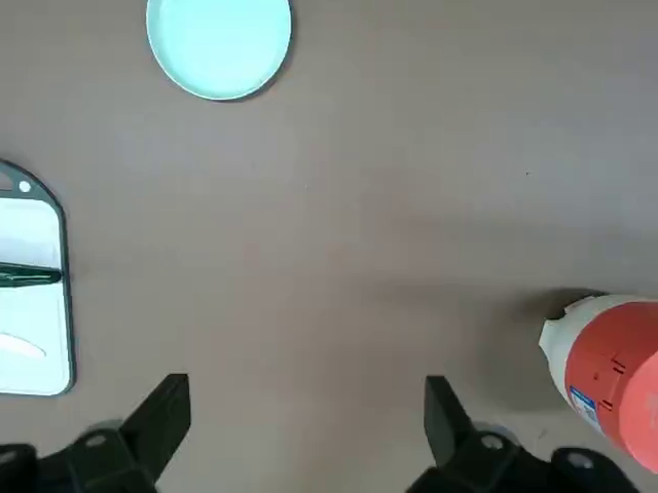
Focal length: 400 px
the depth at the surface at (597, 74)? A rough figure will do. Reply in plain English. It's 20 in away.
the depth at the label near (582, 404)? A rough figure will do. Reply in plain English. It's 18 in away.
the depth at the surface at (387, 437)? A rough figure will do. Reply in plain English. It's 24 in away.
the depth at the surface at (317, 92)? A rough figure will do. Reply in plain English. It's 21 in away.
